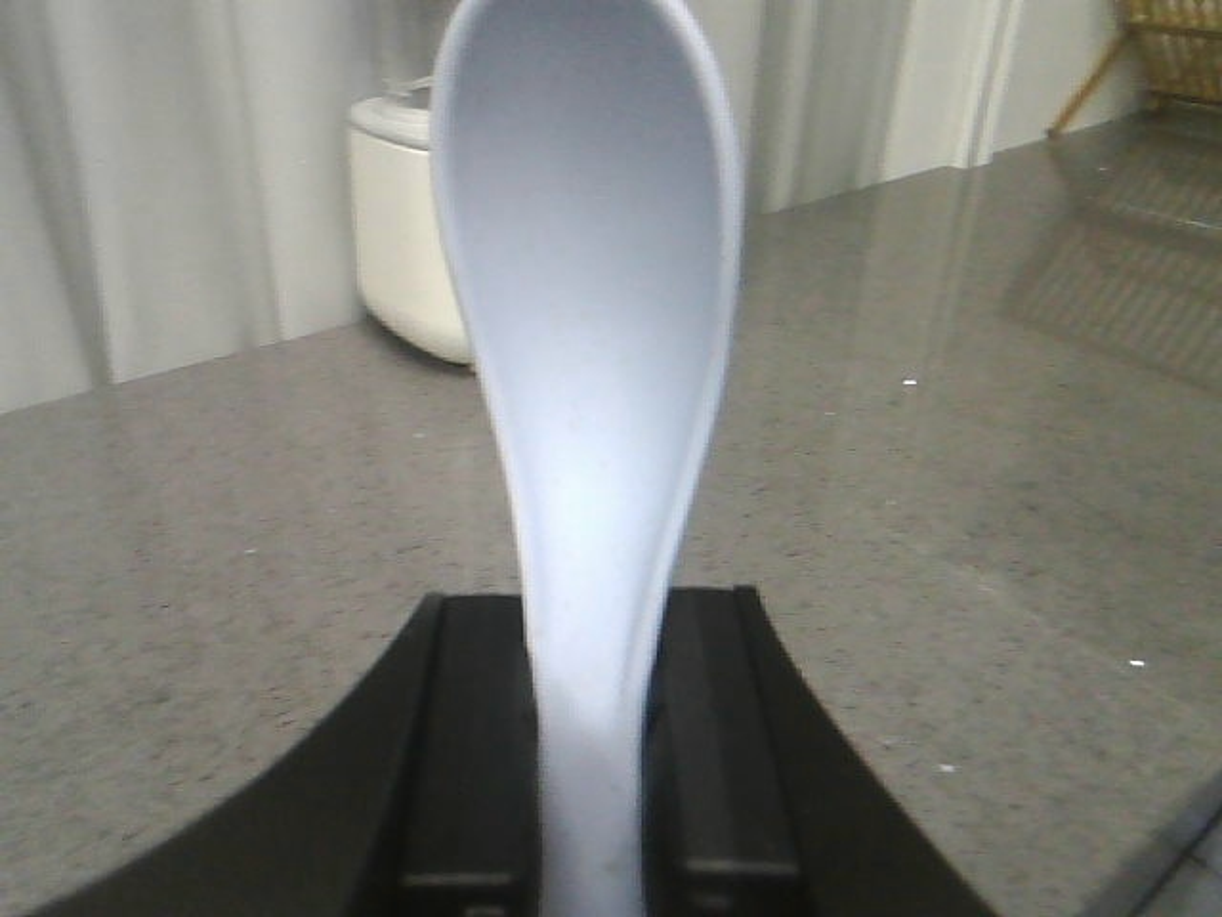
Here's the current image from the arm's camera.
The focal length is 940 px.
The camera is 32 cm above the countertop.
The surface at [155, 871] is 26 cm above the countertop.
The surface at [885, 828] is 25 cm above the countertop.
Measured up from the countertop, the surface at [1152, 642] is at 0 cm.
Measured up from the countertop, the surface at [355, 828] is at 26 cm.
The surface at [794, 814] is 25 cm above the countertop.
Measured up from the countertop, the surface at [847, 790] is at 25 cm.
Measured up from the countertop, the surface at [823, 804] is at 25 cm.
